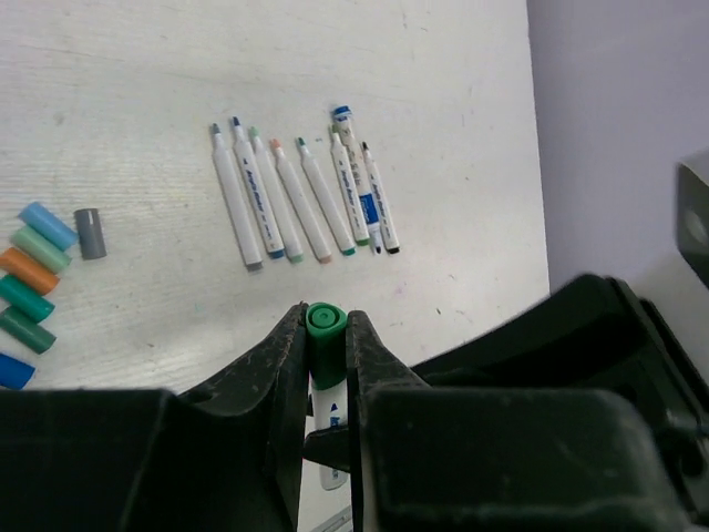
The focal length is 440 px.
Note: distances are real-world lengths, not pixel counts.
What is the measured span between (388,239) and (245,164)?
0.167 meters

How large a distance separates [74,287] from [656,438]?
0.295m

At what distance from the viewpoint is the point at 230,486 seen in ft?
0.189

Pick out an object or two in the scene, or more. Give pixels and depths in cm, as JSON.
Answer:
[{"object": "table", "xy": [465, 67], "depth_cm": 52.4}, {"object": "green cap", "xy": [326, 319], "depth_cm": 13.6}, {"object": "loose caps", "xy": [33, 277], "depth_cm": 24.4}, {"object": "uncapped pens", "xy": [300, 195], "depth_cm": 36.0}]

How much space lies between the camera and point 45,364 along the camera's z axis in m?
0.256

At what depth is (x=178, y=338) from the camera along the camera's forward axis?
307mm

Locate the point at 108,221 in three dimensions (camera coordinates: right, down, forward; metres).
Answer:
(-0.153, -0.031, 0.277)

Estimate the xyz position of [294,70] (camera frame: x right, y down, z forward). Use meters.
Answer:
(-0.044, -0.169, 0.366)

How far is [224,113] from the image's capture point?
1.071 feet

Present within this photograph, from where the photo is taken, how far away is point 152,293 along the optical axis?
29.5 cm

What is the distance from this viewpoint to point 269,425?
0.069 m

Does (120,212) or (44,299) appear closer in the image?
(44,299)

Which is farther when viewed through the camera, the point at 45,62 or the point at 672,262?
the point at 45,62

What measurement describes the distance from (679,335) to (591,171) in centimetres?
59.0

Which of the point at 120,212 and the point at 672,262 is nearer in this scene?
the point at 672,262

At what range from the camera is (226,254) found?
329mm

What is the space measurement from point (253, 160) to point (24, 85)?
143 mm

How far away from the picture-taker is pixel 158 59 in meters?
0.295
